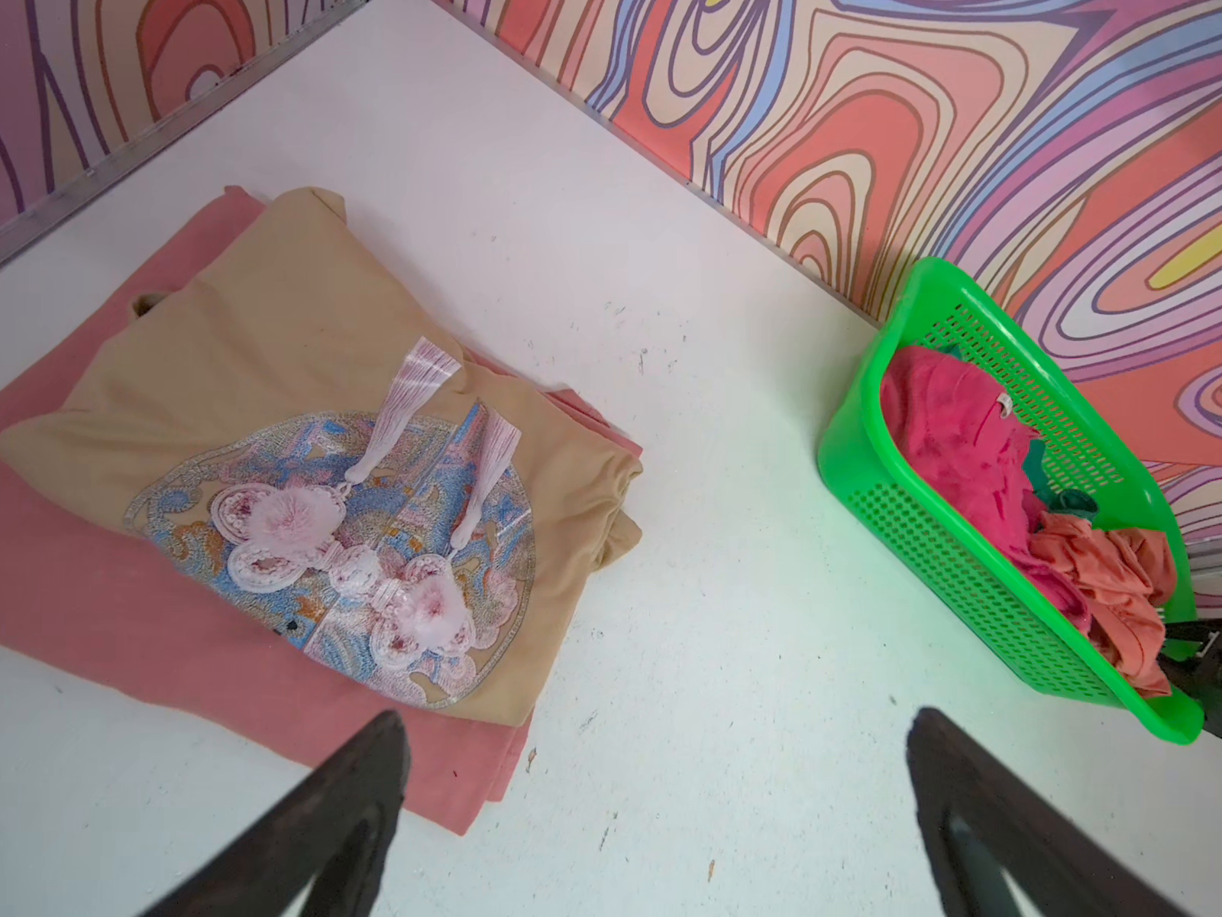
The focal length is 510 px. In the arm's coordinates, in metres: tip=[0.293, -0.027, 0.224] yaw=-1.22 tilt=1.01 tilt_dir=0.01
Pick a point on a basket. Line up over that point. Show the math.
Basket: at (944, 547)
Where the gripper would land: (465, 736)
Gap right in the image ~ 0.333 m
Gap up in the image ~ 0.117 m
Image right, in the arm's axes = (cos(yaw), sin(yaw)) = (cos(-1.22), sin(-1.22)) = (0.344, -0.939)
Image up, in the arm's axes = (-sin(yaw), cos(yaw)) = (0.939, 0.344)
Move = gap right * image right + gap up * image up = 0.333 * (0.344, -0.939) + 0.117 * (0.939, 0.344) = (0.224, -0.272) m
Goal = tip + move = (0.293, -0.027) + (0.224, -0.272) = (0.517, -0.299) m
Distance to move = sqrt(0.224**2 + (-0.272)**2) = 0.352 m
Lined up before moving (within 0.02 m)? 0.352 >= 0.02, so no
